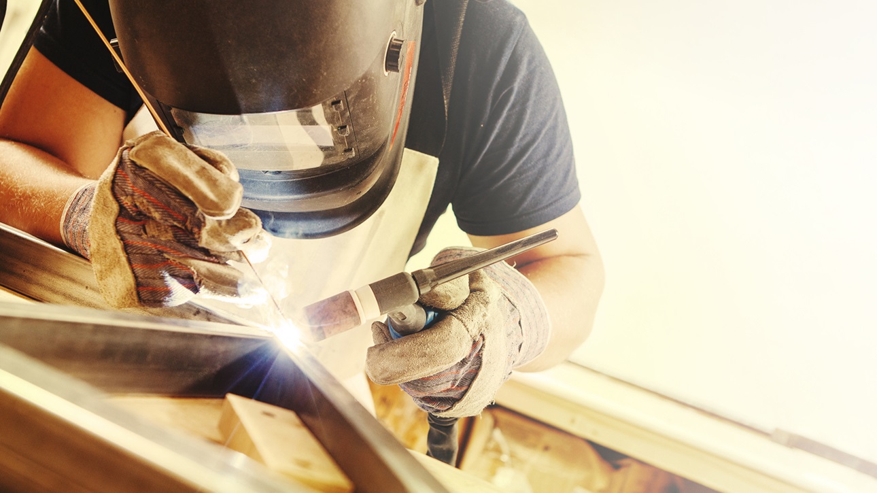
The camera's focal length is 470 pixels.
what depth is the point at [716, 64] at
(in metres) 0.597
what depth is the leather work glove at [163, 224] at
(in metres) 0.338
what depth is the point at [151, 200] at
(in metres) 0.332
